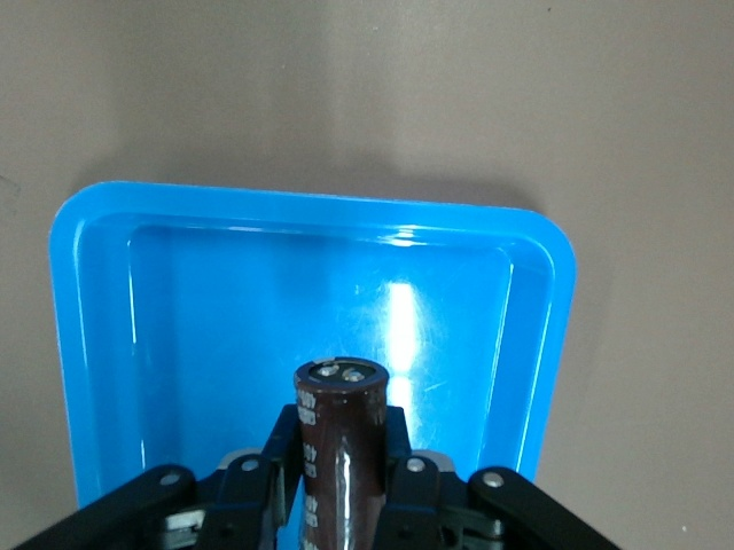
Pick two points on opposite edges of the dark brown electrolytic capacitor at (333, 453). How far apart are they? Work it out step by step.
Actual span ≈ 2.4 cm
Edge pixels: (304, 453), (383, 453)
Span in the image = 383 − 304 = 79 px
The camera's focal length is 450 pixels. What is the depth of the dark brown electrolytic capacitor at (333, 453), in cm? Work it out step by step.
Distance = focal length × actual span / span in the image = 450 × 2.4 / 79 = 13.7 cm
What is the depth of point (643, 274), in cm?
26.7
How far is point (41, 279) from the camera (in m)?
0.24
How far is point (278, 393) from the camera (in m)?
0.27
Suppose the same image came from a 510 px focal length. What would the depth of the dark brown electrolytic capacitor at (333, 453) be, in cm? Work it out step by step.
Distance = focal length × actual span / span in the image = 510 × 2.4 / 79 = 15.5 cm
